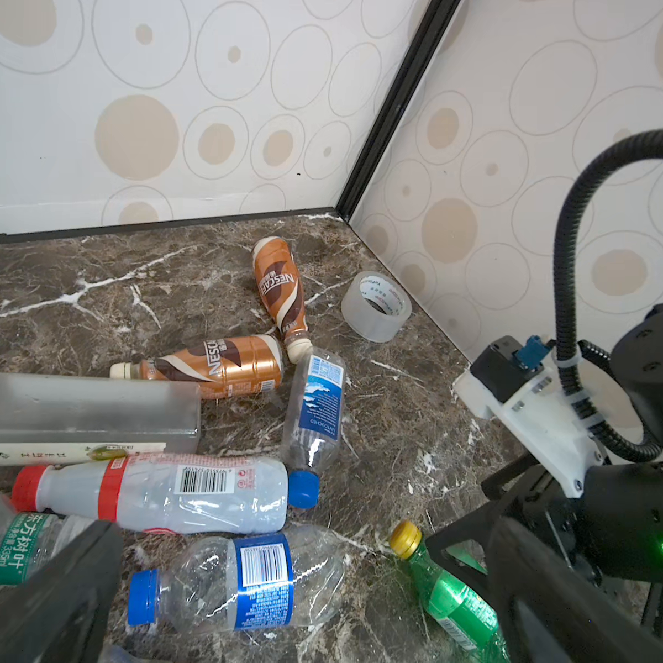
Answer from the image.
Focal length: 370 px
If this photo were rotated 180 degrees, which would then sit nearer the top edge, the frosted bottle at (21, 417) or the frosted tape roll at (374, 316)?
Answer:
the frosted bottle
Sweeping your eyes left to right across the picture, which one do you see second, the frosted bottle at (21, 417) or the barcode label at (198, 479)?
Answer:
the barcode label
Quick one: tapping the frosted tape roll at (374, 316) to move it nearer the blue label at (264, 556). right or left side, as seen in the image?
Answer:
right
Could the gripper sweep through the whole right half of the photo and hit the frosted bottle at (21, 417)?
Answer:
no
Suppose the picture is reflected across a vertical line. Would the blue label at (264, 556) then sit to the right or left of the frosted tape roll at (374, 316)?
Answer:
right
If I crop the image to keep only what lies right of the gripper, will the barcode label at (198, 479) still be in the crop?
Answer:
no
